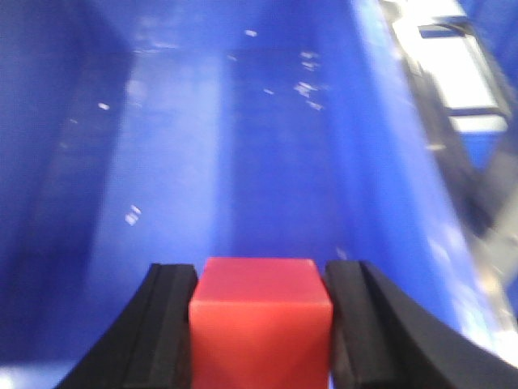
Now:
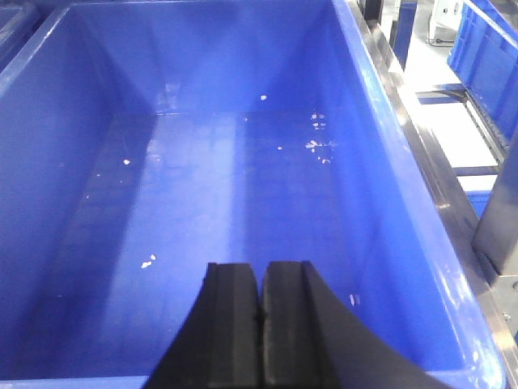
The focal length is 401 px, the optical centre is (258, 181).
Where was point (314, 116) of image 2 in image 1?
[307, 55]
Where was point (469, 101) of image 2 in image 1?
[471, 36]
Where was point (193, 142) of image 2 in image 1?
[175, 84]
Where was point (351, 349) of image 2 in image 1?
on the gripper
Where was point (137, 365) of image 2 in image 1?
hidden
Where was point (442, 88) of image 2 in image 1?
[444, 21]
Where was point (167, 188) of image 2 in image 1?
[149, 136]
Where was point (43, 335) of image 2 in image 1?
[26, 292]
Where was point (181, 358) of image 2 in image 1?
on the gripper
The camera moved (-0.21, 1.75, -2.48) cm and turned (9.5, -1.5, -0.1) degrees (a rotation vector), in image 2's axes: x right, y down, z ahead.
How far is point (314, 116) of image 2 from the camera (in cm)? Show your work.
Match in image 1: (307, 55)
Lens distortion: small
With the camera's turn undone = (307, 55) rotated by (-9.5, 1.5, 0.1) degrees = (316, 125)
Disparity in y = 125 − 116 = 9 px, too small to triangulate
Depth ≈ 59.8 cm
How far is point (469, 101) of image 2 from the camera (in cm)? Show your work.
Match in image 1: (471, 36)
Lens distortion: small
With the camera's turn undone = (471, 36) rotated by (-9.5, 1.5, 0.1) degrees = (475, 106)
Disparity in x = 475 − 469 = 6 px, too small to triangulate
Depth ≈ 95.3 cm
